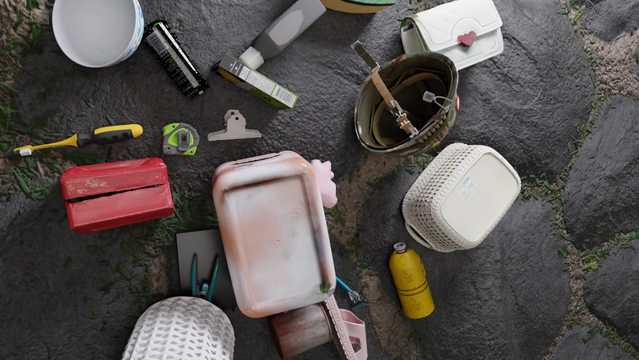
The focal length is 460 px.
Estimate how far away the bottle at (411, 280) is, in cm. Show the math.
Opposite edges: (398, 242), (422, 317)
Physical size ≈ 17.5 cm
Size in the image = √((422 - 398)² + (317 - 242)²) = 79 px
Depth = focal length · physical size / size in the image = 460 · 17.5 / 79 = 101.9 cm
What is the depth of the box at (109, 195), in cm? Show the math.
Opposite edges: (64, 203), (169, 182)
Physical size ≈ 17.4 cm
Size in the image = √((169 - 64)² + (203 - 182)²) = 107 px
Depth = focal length · physical size / size in the image = 460 · 17.4 / 107 = 74.8 cm
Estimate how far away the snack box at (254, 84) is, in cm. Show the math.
Opposite edges: (217, 60), (293, 107)
Physical size ≈ 16.3 cm
Size in the image = √((293 - 217)² + (107 - 60)²) = 89 px
Depth = focal length · physical size / size in the image = 460 · 16.3 / 89 = 84.2 cm
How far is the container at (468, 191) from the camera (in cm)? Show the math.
Opposite edges: (496, 151), (421, 244)
Physical size ≈ 26.0 cm
Size in the image = √((496 - 421)² + (244 - 151)²) = 119 px
Depth = focal length · physical size / size in the image = 460 · 26.0 / 119 = 100.5 cm
